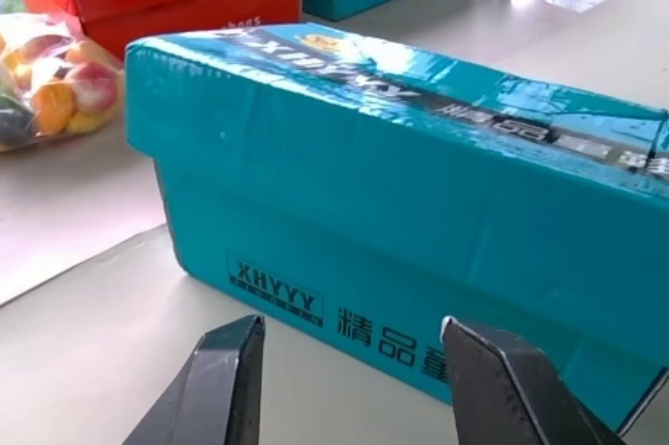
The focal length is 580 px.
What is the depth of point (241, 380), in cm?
7.4
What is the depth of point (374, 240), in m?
0.196
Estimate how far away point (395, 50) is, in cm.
24.7
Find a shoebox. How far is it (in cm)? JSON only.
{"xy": [367, 188], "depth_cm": 18.8}
